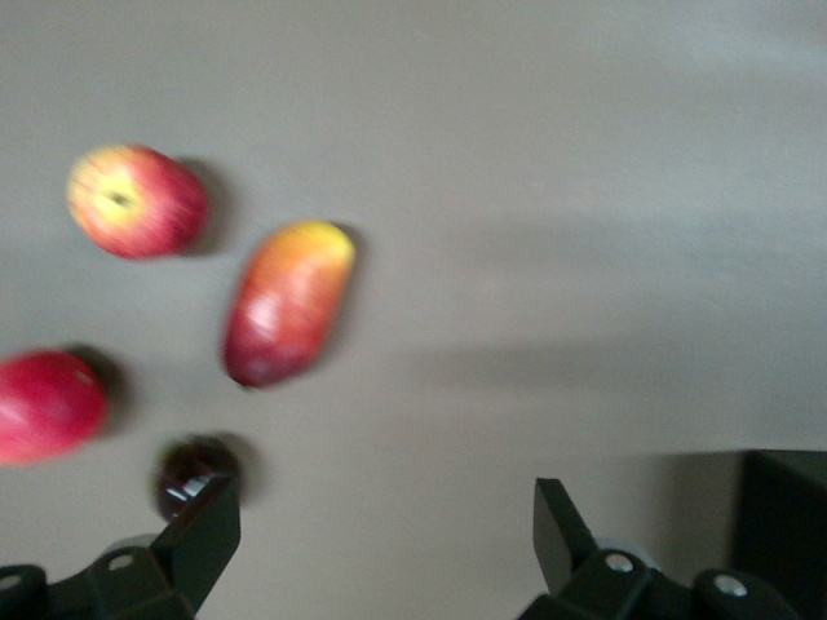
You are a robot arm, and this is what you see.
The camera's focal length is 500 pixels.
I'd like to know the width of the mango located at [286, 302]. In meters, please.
To grasp the mango located at [286, 302], the gripper must open about 0.065 m.
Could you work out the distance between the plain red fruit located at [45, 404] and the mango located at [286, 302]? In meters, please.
Between the plain red fruit located at [45, 404] and the mango located at [286, 302], the distance is 0.168 m.
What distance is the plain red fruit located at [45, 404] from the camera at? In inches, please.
The plain red fruit located at [45, 404] appears at a camera distance of 12.4 in.
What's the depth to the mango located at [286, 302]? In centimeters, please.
Looking through the camera, the mango located at [286, 302] is about 30.8 cm away.
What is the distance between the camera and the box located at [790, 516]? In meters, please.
The range from the camera to the box located at [790, 516] is 0.333 m.
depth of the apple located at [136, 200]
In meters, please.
In this image, the depth of the apple located at [136, 200] is roughly 0.294 m.
